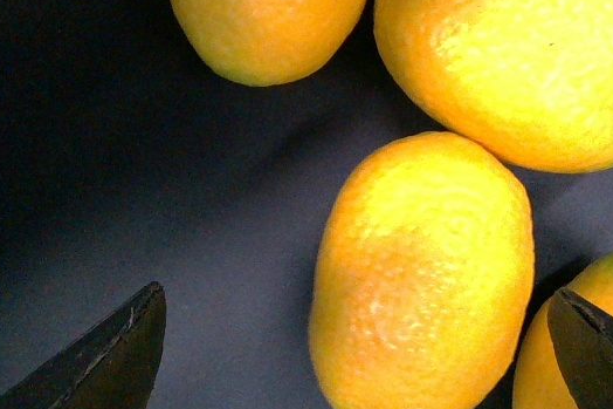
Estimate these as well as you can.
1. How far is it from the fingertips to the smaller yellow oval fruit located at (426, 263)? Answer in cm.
Approx. 1.8 cm
